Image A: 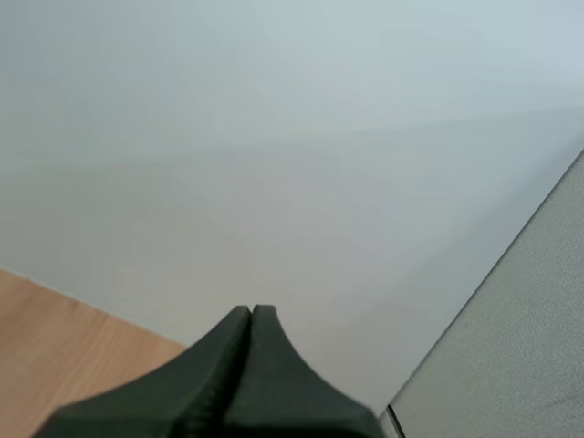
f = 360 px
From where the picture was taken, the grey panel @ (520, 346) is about 48 centimetres away.
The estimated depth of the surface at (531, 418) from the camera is 43 centimetres.
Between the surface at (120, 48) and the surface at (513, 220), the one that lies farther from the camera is the surface at (513, 220).
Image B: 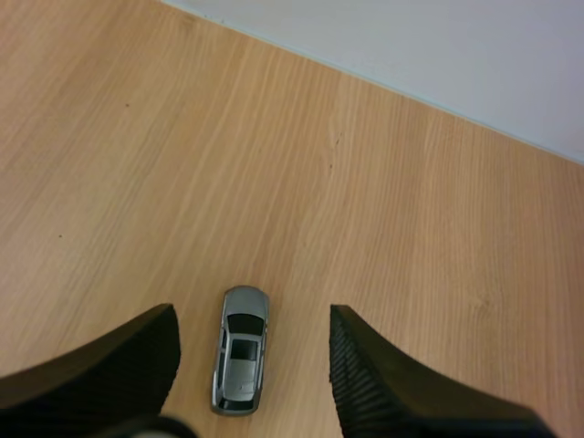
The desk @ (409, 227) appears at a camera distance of 26 centimetres.
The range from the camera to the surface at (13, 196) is 20 centimetres.
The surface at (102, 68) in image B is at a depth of 25 centimetres.
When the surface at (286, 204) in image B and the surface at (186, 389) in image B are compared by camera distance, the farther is the surface at (286, 204) in image B.
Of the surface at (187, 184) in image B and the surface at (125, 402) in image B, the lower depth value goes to the surface at (125, 402) in image B.
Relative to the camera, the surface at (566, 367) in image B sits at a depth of 25 centimetres.
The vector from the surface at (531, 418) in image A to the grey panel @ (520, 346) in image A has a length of 9 centimetres.
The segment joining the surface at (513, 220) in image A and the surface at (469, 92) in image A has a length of 21 centimetres.
